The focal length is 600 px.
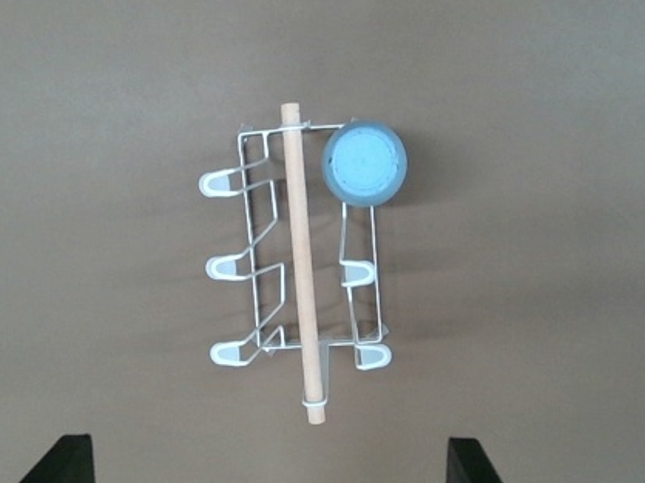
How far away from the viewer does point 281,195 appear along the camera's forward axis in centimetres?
62.0

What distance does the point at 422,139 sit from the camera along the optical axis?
1.995 ft

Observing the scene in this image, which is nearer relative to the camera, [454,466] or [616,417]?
[454,466]

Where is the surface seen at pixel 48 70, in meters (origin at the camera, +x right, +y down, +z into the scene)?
(-0.282, -0.176, 0.607)

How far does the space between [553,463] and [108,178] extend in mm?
573

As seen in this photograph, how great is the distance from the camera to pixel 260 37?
1.955ft

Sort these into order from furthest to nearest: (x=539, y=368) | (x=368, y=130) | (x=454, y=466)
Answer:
1. (x=539, y=368)
2. (x=368, y=130)
3. (x=454, y=466)

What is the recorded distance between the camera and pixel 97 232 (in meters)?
0.632

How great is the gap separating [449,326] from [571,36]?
314 mm

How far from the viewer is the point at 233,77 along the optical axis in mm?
603

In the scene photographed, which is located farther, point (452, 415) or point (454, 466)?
point (452, 415)

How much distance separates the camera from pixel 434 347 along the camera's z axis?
64.3cm

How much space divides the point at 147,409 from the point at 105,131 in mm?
308

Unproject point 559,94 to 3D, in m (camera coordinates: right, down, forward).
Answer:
(0.234, -0.145, 0.598)

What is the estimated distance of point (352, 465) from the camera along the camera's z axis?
0.667 metres

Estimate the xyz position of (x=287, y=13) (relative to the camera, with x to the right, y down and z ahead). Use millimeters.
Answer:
(-35, -226, 592)

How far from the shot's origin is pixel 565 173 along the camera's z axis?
610 millimetres

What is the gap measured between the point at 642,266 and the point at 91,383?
0.605 meters

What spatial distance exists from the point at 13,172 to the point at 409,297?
44.1 centimetres

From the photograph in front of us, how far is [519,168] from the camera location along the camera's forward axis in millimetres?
610

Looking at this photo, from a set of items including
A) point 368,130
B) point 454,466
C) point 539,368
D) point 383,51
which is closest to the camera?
point 454,466

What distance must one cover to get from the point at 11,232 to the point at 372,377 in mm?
421

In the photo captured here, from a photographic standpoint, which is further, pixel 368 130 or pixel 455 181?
pixel 455 181
